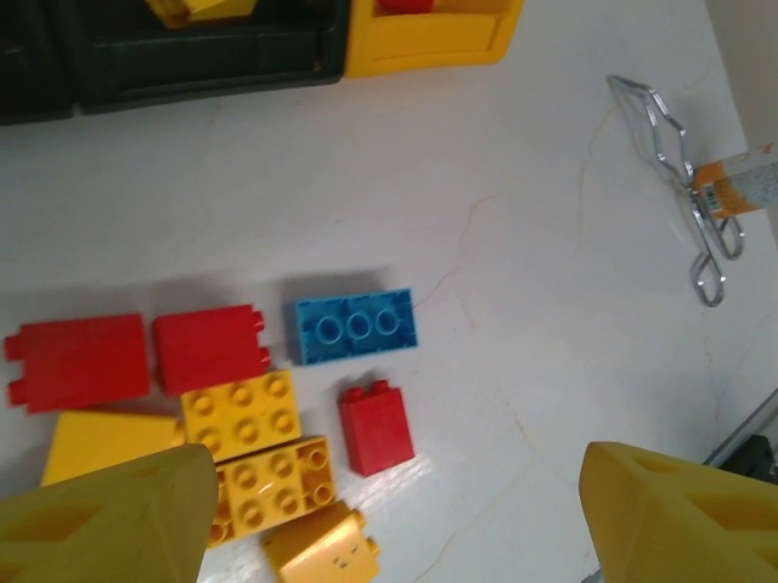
Prompt: If the camera pans right, does the yellow brick at (244, 418) leave the frame earlier or later than whatever is at the centre right now?
Response: earlier

Prompt: Printing this photo line by line beginning at the top, would the yellow brick at (244, 418) start printing later than the smaller blue brick at (344, 327)?
Response: yes

